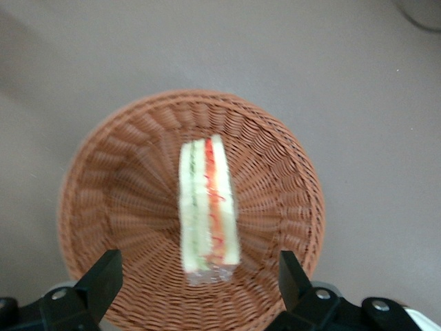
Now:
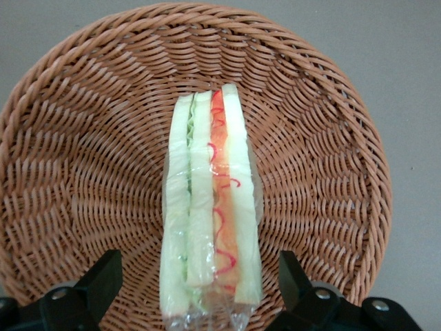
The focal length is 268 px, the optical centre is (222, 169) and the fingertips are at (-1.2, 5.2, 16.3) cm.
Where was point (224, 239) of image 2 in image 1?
[216, 230]
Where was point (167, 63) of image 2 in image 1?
[174, 121]
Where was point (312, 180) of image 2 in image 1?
[276, 194]
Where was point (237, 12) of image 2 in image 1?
[219, 94]
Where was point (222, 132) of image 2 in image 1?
[213, 168]
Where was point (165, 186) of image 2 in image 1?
[179, 202]
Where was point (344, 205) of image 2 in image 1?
[297, 209]
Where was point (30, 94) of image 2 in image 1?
[90, 149]
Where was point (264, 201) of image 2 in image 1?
[244, 209]
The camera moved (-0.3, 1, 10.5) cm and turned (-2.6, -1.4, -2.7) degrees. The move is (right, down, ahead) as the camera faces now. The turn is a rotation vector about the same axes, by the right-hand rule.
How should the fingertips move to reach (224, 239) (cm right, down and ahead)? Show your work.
Match in image 1: (216, 230)
Lens distortion: small, but there's too little parallax to triangulate reliably
Depth by eye: about 12.8 cm
Right of the camera = (x - centre x) * depth / focal length = (224 - 222) * 12.8 / 268 = 0.1 cm
Down from the camera = (y - centre y) * depth / focal length = (239 - 169) * 12.8 / 268 = 3.3 cm
From the fingertips = (right, down, depth) - fingertips = (0.1, 3.3, 12.8) - (-1.2, 5.2, 16.3) = (1.3, -1.9, -3.5) cm
Would closing now pinch that exact spot? no
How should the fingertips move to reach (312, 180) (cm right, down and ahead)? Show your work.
Match in image 1: (276, 194)
Lens distortion: small
Corrected for the turn = (276, 194) rotated by (2.6, 1.4, 2.7) degrees = (282, 185)
Parallax in x = 282 - 312 = -30 px
Pixels from centre = 282 - 222 = 60 px
Depth = (focal length * move right - pixels from centre * move ahead) / parallax = (268 * (-0.3) - 60 * 10.5) / (-30) = (-80.4 - 630) / (-30) = -710.4 / (-30) = 23.7 cm
Right of the camera = (x - centre x) * depth / focal length = (312 - 222) * 23.7 / 268 = 8.0 cm
Down from the camera = (y - centre y) * depth / focal length = (180 - 169) * 23.7 / 268 = 1.0 cm
From the fingertips = (right, down, depth) - fingertips = (8.0, 1.0, 23.7) - (-1.2, 5.2, 16.3) = (9.2, -4.2, 7.4) cm
Would closing now pinch that exact spot? no
